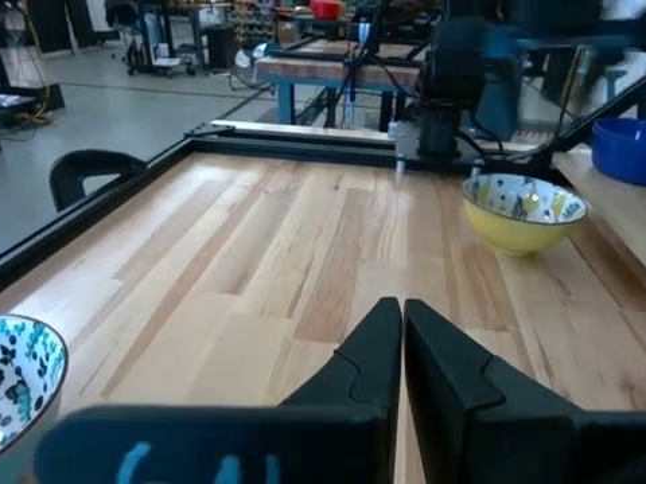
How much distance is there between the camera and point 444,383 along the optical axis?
0.226 ft

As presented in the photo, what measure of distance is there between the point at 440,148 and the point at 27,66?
469.3cm

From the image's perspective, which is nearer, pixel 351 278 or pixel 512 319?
pixel 512 319

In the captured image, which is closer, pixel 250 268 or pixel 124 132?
pixel 250 268

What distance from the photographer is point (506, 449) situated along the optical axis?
0.048 m

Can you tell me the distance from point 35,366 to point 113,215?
0.263 m

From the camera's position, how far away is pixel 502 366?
6.8 centimetres

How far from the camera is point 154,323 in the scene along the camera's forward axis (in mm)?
331

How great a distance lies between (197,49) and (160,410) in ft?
18.120

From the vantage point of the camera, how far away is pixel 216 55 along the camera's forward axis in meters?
5.027

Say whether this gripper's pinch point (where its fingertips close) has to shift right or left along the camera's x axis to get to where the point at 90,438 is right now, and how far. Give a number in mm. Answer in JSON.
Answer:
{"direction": "left", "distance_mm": 40}

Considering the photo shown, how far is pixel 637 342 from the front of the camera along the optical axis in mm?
305

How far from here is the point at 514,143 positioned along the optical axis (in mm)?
658

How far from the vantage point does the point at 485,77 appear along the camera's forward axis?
1.771 ft

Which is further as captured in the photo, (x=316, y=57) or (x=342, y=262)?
(x=316, y=57)

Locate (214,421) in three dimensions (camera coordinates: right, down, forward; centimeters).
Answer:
(-0.8, 1.4, 3.5)

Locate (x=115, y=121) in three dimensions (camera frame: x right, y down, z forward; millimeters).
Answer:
(-1739, -1016, 3873)

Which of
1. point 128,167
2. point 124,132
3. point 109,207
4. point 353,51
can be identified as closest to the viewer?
point 109,207

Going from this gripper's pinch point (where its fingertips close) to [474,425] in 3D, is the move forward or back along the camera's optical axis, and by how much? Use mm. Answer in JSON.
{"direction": "back", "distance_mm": 50}

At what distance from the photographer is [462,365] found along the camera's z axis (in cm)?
6.9

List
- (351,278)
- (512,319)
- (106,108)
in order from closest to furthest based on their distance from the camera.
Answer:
(512,319) → (351,278) → (106,108)

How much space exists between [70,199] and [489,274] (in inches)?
18.31

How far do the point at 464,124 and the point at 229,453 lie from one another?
25.24 inches

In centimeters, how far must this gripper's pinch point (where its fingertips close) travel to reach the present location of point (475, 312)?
25.4

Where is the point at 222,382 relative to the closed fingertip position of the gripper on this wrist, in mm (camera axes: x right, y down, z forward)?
(-84, 68, 172)

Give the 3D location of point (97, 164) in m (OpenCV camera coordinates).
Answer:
(-0.258, -0.089, 0.531)
